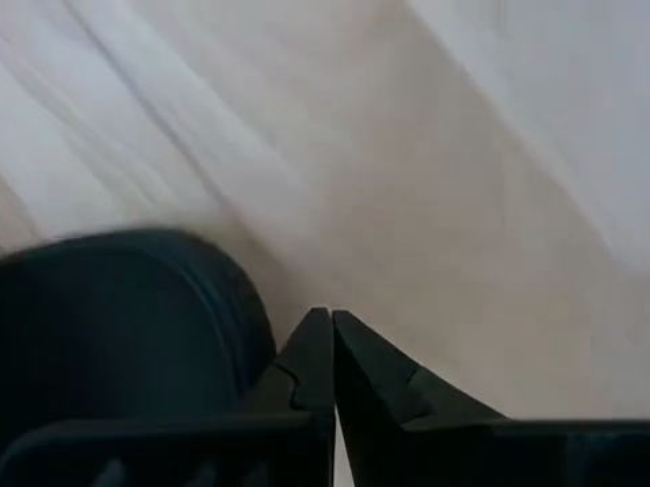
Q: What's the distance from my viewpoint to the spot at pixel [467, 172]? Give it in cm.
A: ~11.1 cm
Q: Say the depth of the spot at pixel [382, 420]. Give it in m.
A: ~0.065 m
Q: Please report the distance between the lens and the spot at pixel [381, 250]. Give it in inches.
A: ~4.6 in
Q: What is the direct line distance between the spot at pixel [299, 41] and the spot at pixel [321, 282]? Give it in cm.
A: ~6.3 cm
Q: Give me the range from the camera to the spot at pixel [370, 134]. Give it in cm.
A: ~11.3 cm
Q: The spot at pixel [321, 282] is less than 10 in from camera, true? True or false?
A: True
